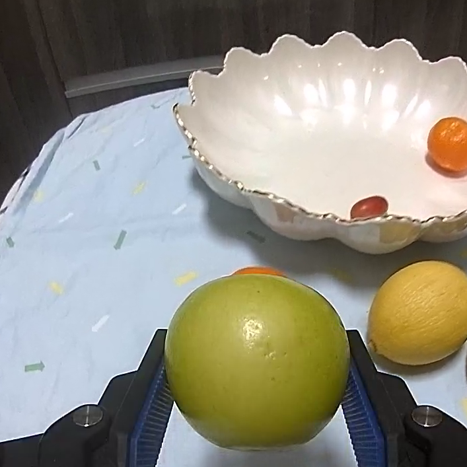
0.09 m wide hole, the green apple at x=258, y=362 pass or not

Yes.

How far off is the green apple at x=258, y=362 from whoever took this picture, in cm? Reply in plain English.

From the lens, the green apple at x=258, y=362 is about 8.1 cm away.

